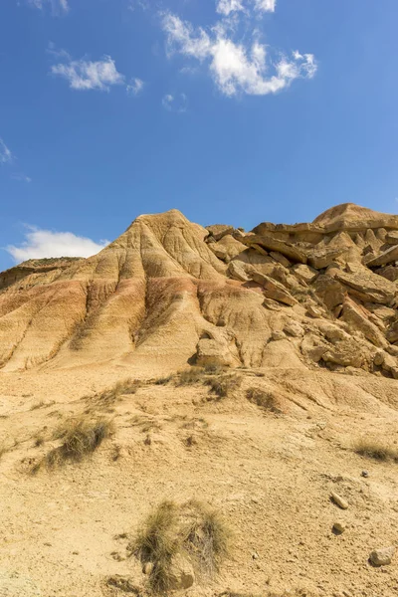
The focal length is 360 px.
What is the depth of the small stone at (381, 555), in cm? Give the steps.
Edge pixels: (368, 558), (394, 553)
Physical size ≈ 36.1 cm
Size in pixels = √((394 - 368)² + (558 - 553)²) = 26 px
Depth = focal length · physical size / size in pixels = 360 · 36.1 / 26 = 499.8 cm
